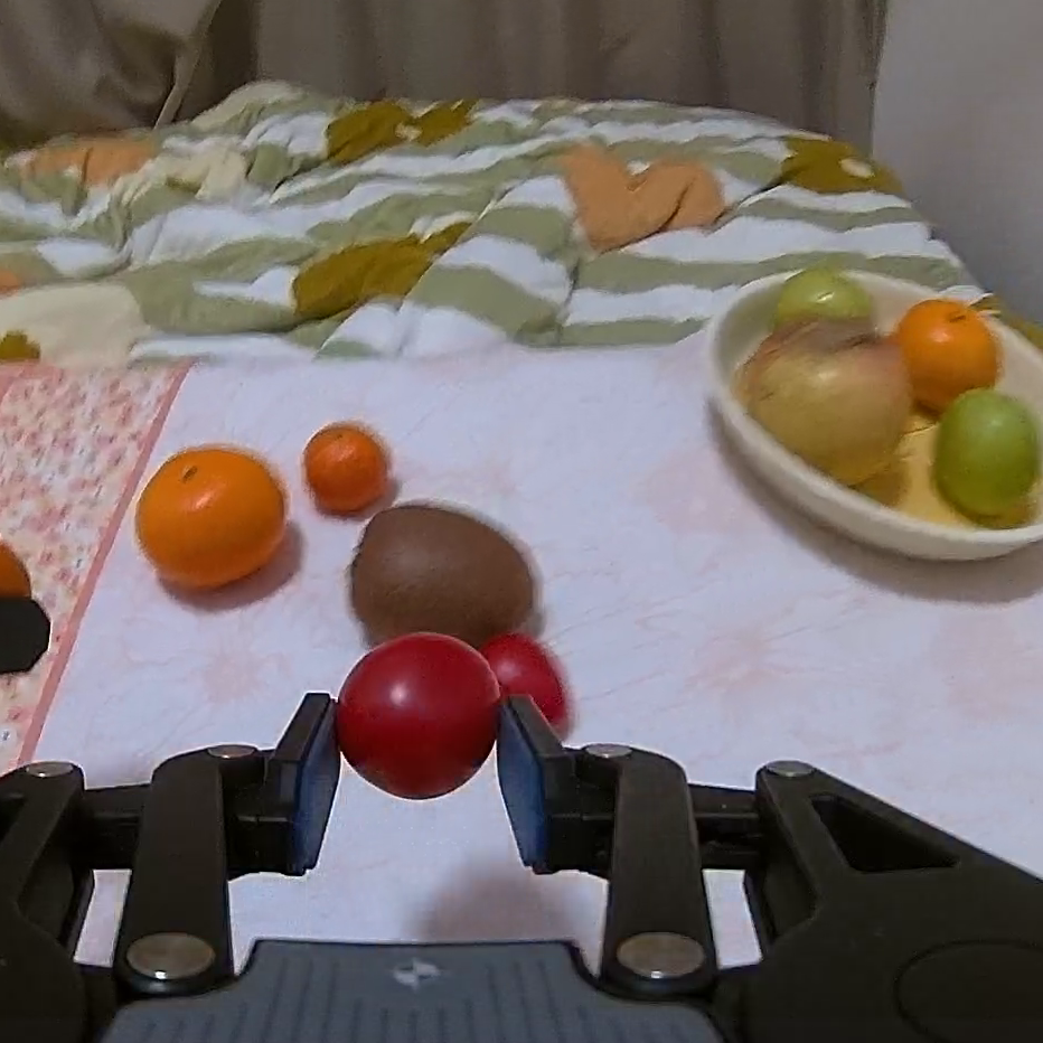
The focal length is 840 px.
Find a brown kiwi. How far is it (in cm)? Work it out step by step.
Location: (429, 567)
Edge pixels: (349, 573), (535, 577)
Apparent span = √((535 − 349)² + (577 − 573)²) = 186 px
Physical span ≈ 6.2 cm
Distance from the camera = focal length × physical span / apparent span = 840 × 6.2 / 186 = 28.0 cm
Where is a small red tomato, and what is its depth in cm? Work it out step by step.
Location: (422, 704)
Edge pixels: (410, 796), (425, 634)
Apparent span = √((425 − 410)² + (796 − 634)²) = 163 px
Physical span ≈ 2.6 cm
Distance from the camera = focal length × physical span / apparent span = 840 × 2.6 / 163 = 13.4 cm
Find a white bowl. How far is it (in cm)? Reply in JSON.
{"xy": [838, 507], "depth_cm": 28.1}
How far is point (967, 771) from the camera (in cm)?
22.8
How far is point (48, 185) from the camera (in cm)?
99.3
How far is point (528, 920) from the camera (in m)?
0.217
